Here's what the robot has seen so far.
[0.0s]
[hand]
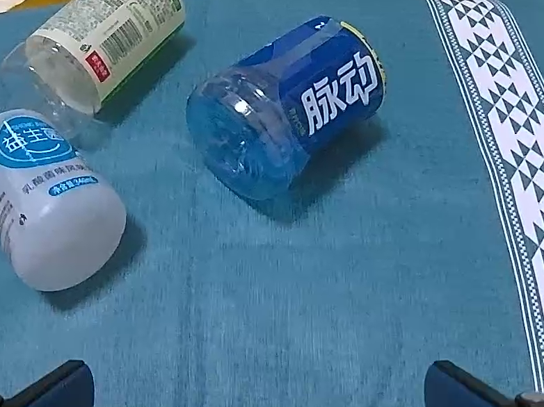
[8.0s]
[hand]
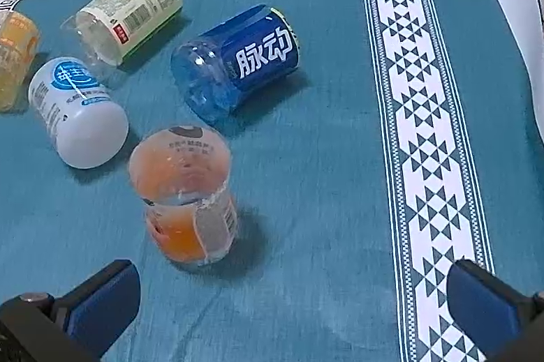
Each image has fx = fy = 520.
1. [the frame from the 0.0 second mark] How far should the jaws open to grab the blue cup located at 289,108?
Somewhere near 5.9 centimetres.
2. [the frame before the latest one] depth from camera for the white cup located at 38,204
It's roughly 20.1 centimetres from the lens.
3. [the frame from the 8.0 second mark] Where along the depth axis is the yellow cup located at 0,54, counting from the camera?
The camera is 40.3 centimetres from the yellow cup located at 0,54.
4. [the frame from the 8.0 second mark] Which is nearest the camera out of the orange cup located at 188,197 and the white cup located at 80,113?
It's the orange cup.
